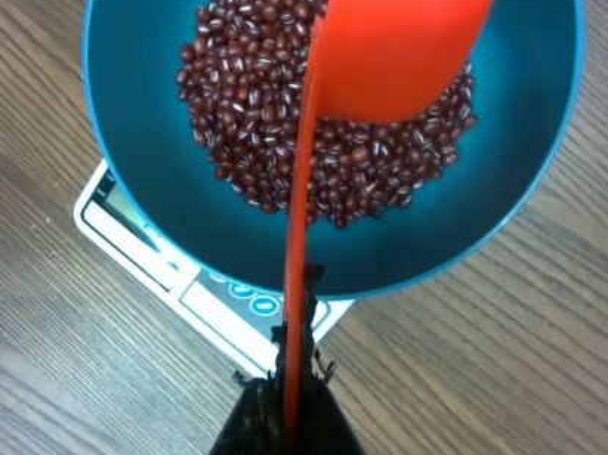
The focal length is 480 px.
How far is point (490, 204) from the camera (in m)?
0.17
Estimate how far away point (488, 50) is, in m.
0.20
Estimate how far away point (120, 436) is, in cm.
29.7
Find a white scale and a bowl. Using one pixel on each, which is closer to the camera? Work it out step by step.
White scale: at (234, 313), depth ≈ 26.2 cm
Bowl: at (391, 251), depth ≈ 19.1 cm
Compare the depths: 19.1 < 26.2
Closer to the camera: bowl
